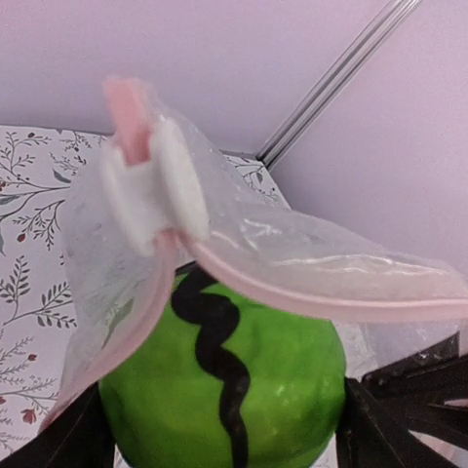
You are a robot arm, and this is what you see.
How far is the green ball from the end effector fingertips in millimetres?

34

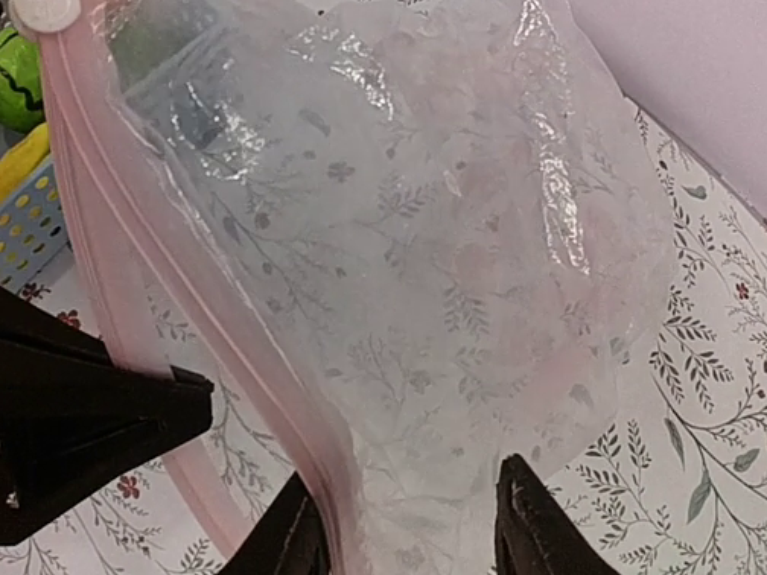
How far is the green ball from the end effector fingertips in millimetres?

315

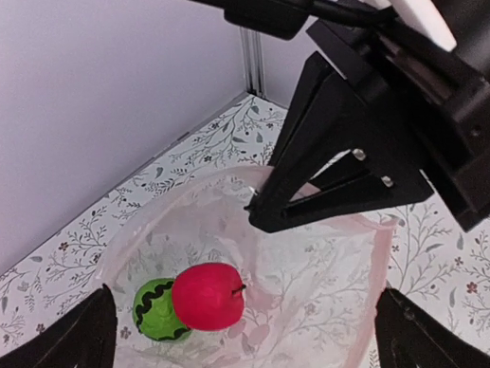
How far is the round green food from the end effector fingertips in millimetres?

269

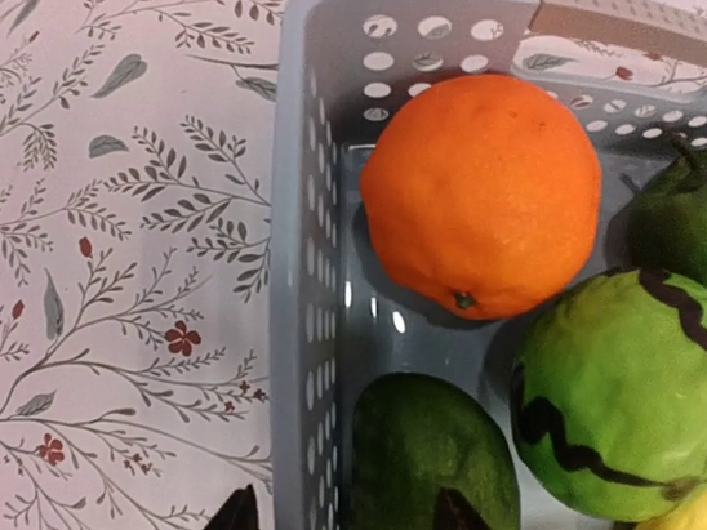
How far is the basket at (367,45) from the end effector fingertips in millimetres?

120

